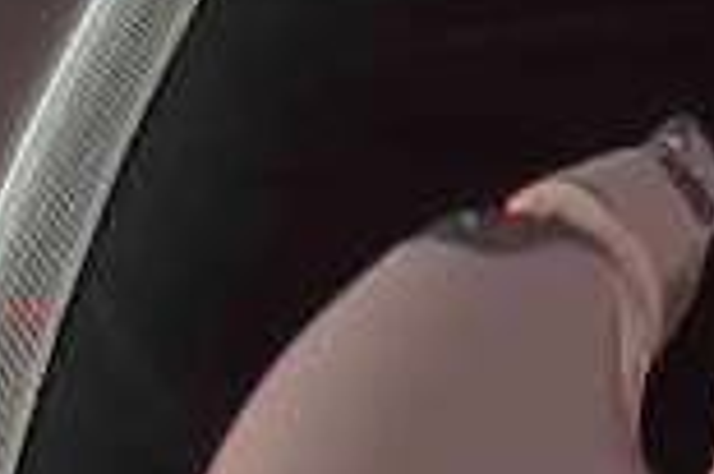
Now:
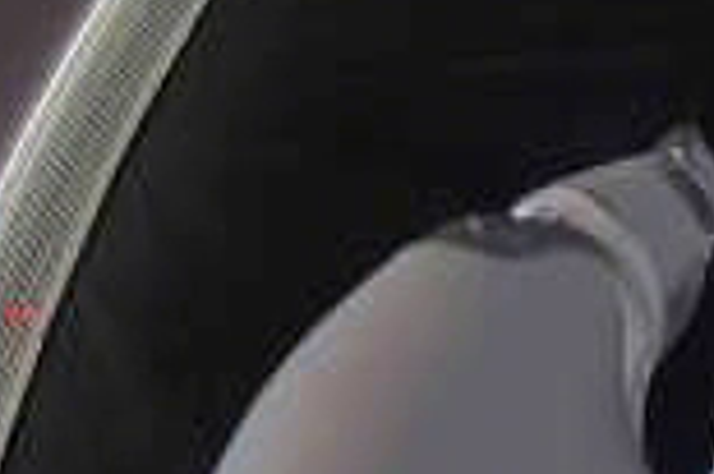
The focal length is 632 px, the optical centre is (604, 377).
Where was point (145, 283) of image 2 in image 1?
[153, 274]
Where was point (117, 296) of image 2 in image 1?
[126, 290]
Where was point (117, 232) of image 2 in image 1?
[124, 226]
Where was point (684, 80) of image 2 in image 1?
[685, 51]
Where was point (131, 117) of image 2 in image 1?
[133, 111]
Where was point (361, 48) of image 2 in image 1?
[362, 26]
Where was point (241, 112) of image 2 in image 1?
[244, 98]
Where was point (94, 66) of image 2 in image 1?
[94, 63]
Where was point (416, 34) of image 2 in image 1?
[417, 9]
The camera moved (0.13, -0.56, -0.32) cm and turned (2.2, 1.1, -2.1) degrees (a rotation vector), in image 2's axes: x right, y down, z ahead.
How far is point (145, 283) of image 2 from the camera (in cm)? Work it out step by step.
In image 1: (153, 274)
Lens distortion: too large to triangulate
Estimated depth ≈ 99.8 cm
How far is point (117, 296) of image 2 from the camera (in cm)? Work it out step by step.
In image 1: (126, 290)
Lens distortion: too large to triangulate
Estimated depth ≈ 100.9 cm
